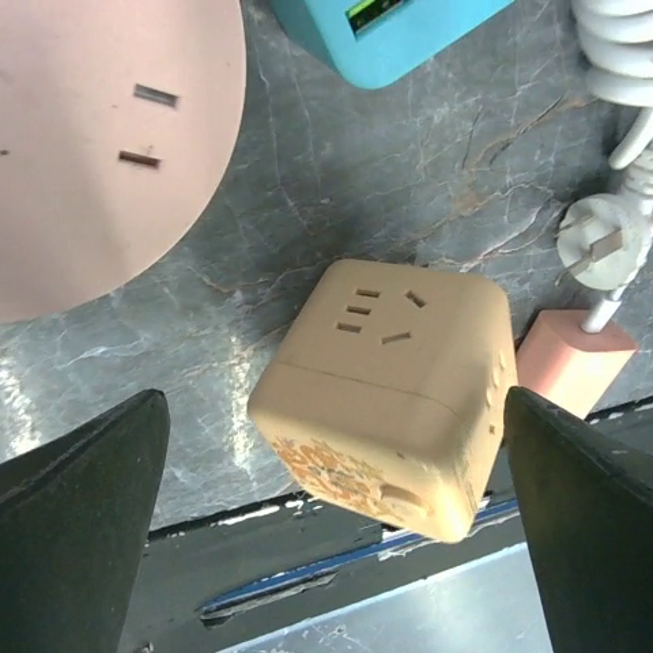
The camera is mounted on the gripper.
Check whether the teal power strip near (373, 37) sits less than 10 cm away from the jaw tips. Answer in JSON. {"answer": true}
